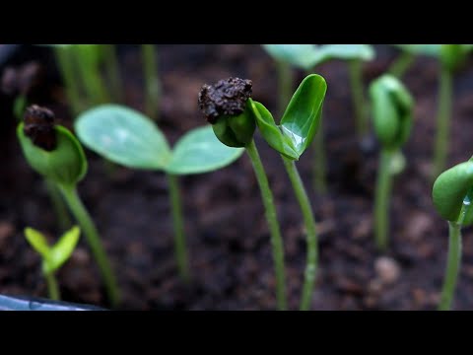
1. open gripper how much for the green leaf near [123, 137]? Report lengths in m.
0.017 metres.
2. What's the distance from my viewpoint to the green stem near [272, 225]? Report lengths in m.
0.230 metres.
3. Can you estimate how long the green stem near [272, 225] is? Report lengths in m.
0.044 metres.
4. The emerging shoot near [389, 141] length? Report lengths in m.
0.053 metres.
